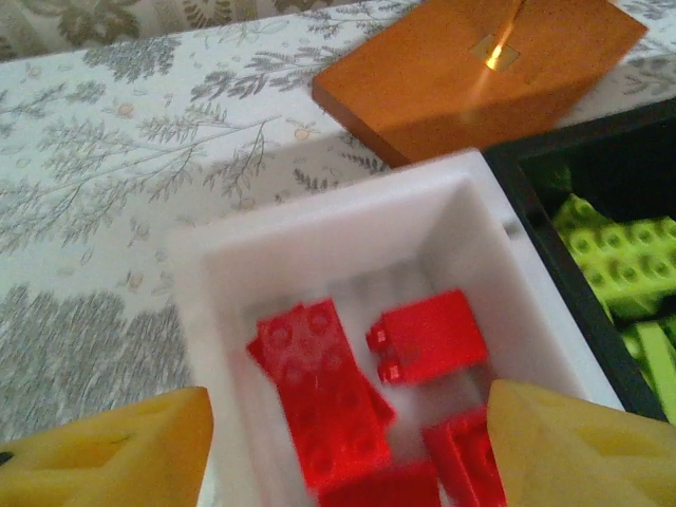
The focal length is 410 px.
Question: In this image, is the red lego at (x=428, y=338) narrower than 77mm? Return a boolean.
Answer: True

